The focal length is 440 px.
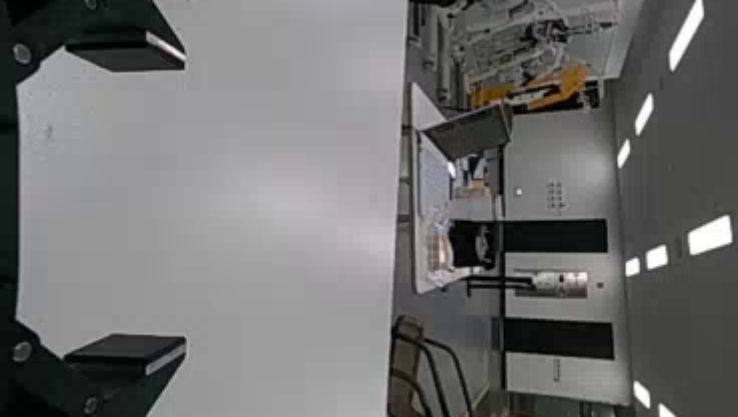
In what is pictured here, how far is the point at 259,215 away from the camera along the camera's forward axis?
0.362 metres

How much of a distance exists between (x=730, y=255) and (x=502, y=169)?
4.957 meters

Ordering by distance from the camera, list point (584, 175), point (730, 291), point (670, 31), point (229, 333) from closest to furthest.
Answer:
1. point (229, 333)
2. point (730, 291)
3. point (670, 31)
4. point (584, 175)

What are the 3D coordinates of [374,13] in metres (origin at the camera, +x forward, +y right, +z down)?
(0.630, 0.008, -0.287)

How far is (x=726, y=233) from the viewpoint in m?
4.076

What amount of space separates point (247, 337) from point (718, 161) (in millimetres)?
5350

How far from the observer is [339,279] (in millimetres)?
506

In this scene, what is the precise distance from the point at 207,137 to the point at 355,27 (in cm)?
33.1

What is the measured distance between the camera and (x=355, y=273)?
551 mm

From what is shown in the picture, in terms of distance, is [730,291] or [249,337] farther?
[730,291]

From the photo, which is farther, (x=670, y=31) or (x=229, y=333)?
(x=670, y=31)

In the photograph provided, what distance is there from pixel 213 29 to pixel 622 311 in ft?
31.282

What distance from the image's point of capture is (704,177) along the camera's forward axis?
4597 mm

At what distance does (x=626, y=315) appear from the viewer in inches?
320.49

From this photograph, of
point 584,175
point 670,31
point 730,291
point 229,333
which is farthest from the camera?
point 584,175

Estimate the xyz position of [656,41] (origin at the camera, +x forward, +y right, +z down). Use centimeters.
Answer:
(611.9, 420.4, -245.0)

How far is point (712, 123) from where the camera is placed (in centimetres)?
434.9

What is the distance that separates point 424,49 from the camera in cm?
400.5

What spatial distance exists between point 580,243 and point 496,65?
464.8cm

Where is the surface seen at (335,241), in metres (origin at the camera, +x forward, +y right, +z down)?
(0.498, -0.037, 0.037)

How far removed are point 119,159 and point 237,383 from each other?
0.194 metres

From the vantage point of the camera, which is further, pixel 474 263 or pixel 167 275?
pixel 474 263

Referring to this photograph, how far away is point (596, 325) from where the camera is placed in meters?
8.363
